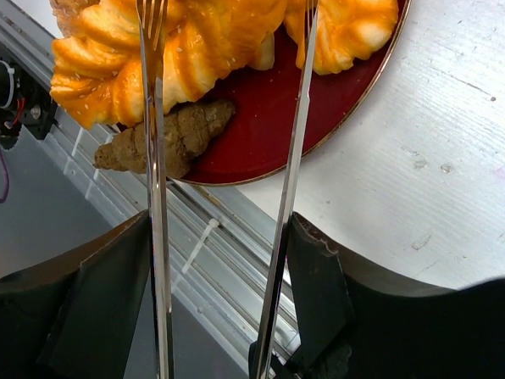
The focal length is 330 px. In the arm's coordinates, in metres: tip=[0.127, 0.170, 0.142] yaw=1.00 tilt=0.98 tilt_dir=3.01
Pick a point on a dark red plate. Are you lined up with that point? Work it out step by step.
Dark red plate: pixel (249, 152)
Spot straight below the gripper: (315, 196)
Offset right in the image ≈ -0.057 m
Offset up in the image ≈ 0.036 m
Image right, in the arm's axes = (cos(yaw), sin(yaw)) = (cos(1.00), sin(1.00)) = (0.540, 0.841)
Image up, in the arm's axes = (-sin(yaw), cos(yaw)) = (-0.841, 0.540)
Move = offset right × image right + offset up × image up = -0.057 × (0.540, 0.841) + 0.036 × (-0.841, 0.540) = (-0.061, -0.028) m
Goal = tip + move = (0.127, 0.170) + (-0.061, -0.028) = (0.066, 0.142) m
Distance to move = √((-0.061)² + (-0.028)²) = 0.067 m
Lined up (within 0.02 m)? 0.067 ≥ 0.02, so no
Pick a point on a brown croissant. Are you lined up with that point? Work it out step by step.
Brown croissant: pixel (225, 14)
Spot straight below the gripper: (315, 196)
Offset right in the image ≈ -0.026 m
Offset up in the image ≈ 0.112 m
Image right, in the arm's axes = (cos(yaw), sin(yaw)) = (cos(1.00), sin(1.00)) = (0.540, 0.841)
Image up, in the arm's axes = (-sin(yaw), cos(yaw)) = (-0.841, 0.540)
Move = offset right × image right + offset up × image up = -0.026 × (0.540, 0.841) + 0.112 × (-0.841, 0.540) = (-0.108, 0.039) m
Goal = tip + move = (0.127, 0.170) + (-0.108, 0.039) = (0.019, 0.209) m
Distance to move = √((-0.108)² + 0.039²) = 0.115 m
Lined up (within 0.02 m)? 0.115 ≥ 0.02, so no
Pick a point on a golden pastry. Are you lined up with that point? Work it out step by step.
Golden pastry: pixel (357, 2)
Spot straight below the gripper: (315, 196)
Offset right in the image ≈ 0.035 m
Offset up in the image ≈ 0.131 m
Image right, in the arm's axes = (cos(yaw), sin(yaw)) = (cos(1.00), sin(1.00)) = (0.540, 0.841)
Image up, in the arm's axes = (-sin(yaw), cos(yaw)) = (-0.841, 0.540)
Move = offset right × image right + offset up × image up = 0.035 × (0.540, 0.841) + 0.131 × (-0.841, 0.540) = (-0.091, 0.100) m
Goal = tip + move = (0.127, 0.170) + (-0.091, 0.100) = (0.036, 0.270) m
Distance to move = √((-0.091)² + 0.100²) = 0.135 m
Lined up (within 0.02 m)? 0.135 ≥ 0.02, so no
